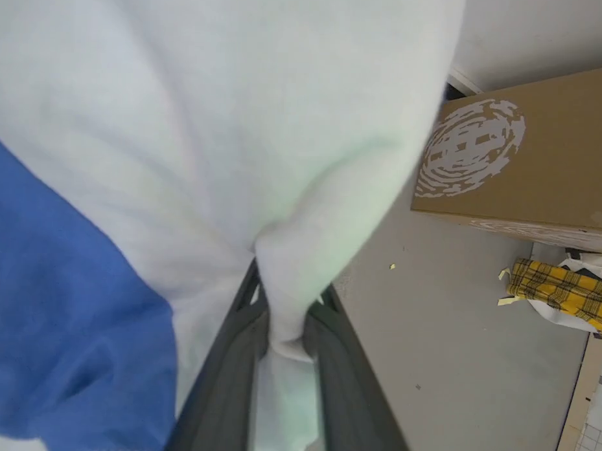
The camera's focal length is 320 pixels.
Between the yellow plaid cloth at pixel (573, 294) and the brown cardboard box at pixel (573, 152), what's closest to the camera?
the brown cardboard box
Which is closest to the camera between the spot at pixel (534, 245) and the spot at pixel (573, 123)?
the spot at pixel (573, 123)
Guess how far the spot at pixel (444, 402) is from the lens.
72.8cm
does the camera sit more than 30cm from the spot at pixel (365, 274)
yes
